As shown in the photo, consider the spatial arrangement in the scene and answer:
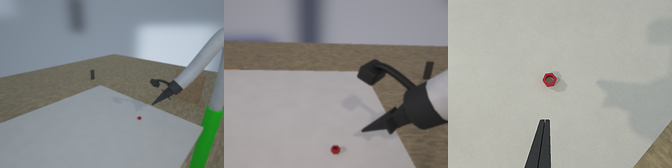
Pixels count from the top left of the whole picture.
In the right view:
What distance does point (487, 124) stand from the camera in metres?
0.190

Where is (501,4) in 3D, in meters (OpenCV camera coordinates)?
(-0.112, -0.153, 0.252)

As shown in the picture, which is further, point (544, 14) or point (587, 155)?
point (544, 14)

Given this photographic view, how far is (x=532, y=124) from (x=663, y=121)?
0.201m

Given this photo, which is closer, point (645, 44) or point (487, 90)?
point (487, 90)

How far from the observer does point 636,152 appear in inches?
7.45

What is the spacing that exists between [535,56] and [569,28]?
8.4cm

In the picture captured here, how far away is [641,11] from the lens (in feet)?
0.866

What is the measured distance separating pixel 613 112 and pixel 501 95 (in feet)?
0.576

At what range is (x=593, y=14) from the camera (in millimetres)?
256

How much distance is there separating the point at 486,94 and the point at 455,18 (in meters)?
0.158

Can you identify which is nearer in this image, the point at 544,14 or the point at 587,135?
the point at 587,135

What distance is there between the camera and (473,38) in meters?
0.228

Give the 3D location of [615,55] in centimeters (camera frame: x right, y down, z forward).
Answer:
(9.8, -5.2, 23.3)

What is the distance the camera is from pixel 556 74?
8.53 inches

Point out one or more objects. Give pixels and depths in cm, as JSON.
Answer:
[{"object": "nut", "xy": [549, 75], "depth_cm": 20.9}]

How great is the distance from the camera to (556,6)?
25.7cm

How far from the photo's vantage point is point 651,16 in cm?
26.1
